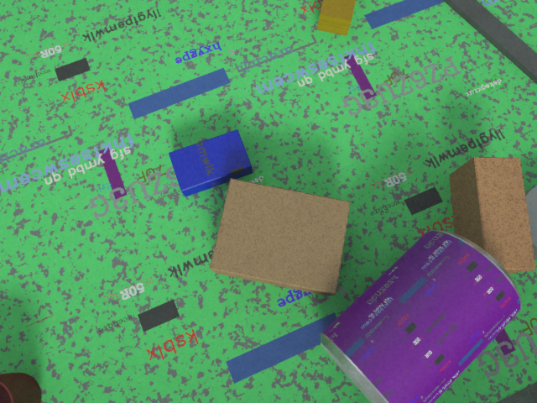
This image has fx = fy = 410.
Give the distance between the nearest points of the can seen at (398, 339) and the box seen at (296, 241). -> About 0.5 in.
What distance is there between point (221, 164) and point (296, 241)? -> About 3.4 in.
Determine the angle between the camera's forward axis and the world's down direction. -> About 15°.
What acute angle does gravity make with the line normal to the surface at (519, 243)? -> About 0°.
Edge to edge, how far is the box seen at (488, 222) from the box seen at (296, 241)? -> About 3.5 in.
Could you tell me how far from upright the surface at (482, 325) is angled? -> About 61°.
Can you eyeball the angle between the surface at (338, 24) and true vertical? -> About 0°.
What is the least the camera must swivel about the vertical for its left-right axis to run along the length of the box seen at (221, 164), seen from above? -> About 20°.
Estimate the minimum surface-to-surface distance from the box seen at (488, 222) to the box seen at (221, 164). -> About 6.3 in.
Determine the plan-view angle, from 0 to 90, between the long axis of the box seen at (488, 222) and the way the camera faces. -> About 0°.
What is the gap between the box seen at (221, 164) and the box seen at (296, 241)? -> About 0.4 in.
